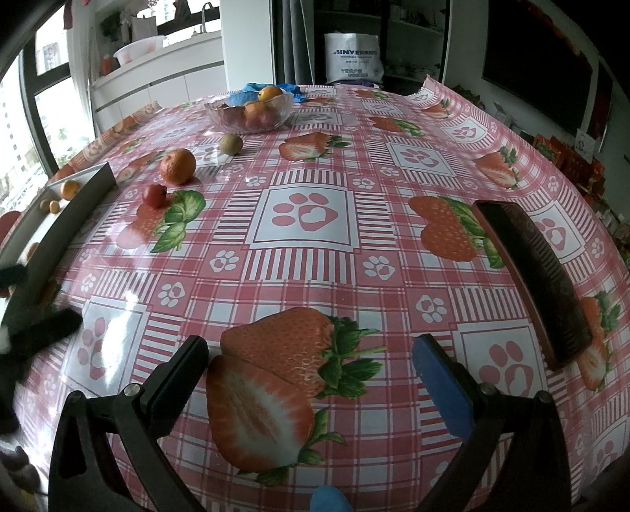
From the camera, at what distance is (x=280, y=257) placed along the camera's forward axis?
0.148 m

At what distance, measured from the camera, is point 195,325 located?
4.75 inches

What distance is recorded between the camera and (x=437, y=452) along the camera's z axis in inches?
3.00

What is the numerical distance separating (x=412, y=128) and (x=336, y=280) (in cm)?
32.5

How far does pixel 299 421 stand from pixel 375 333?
0.057m

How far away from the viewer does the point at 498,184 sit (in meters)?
0.215

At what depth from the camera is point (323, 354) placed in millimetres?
110

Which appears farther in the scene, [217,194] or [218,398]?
[217,194]

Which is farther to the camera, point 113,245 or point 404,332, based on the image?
point 113,245

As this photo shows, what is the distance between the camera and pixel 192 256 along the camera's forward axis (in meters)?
0.152

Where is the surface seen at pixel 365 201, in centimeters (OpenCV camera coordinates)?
(4.5, -5.4, 18.4)

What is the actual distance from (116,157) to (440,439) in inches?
22.36

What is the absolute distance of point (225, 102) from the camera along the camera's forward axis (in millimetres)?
298

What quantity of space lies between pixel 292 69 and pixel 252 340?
4.403ft

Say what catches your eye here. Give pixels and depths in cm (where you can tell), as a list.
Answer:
- dark brown oblong tray (531, 276)
- white counter (157, 75)
- small red fruit (154, 195): 17.9 cm
- white tray (43, 232)
- glass bowl (250, 111)
- brownish round fruit (230, 144): 23.0 cm

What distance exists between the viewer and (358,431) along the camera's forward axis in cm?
8.7

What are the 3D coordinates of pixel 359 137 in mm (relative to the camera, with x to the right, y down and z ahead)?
(65, -168, 271)

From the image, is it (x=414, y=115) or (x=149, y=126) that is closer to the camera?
(x=414, y=115)
